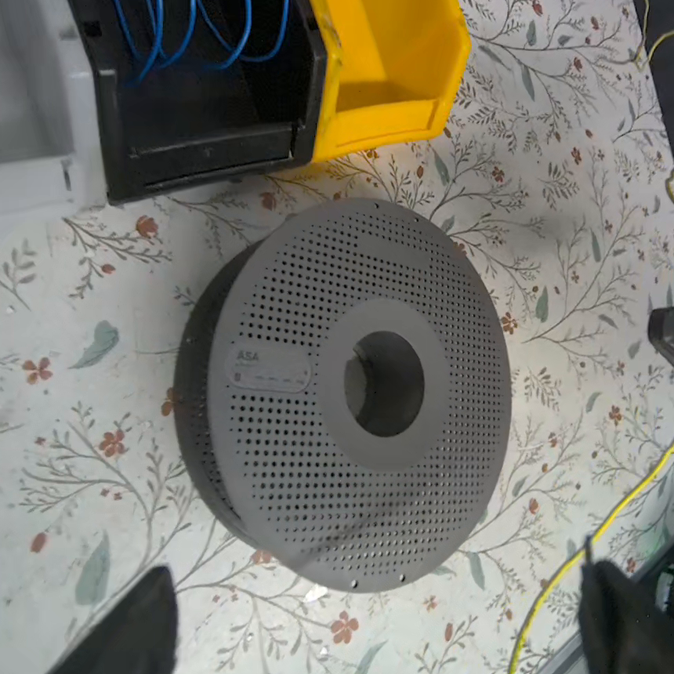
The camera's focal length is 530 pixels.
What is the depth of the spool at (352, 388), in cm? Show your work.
Real span ≈ 19.6 cm
Edge pixels: (256, 547), (445, 235)
Apparent span = √((445 − 256)² + (547 − 235)²) = 365 px
Distance = focal length × real span ÷ apparent span = 530 × 19.6 ÷ 365 = 28.5 cm
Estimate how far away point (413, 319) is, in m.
0.313
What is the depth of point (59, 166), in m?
0.236
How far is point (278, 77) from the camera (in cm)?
31.5
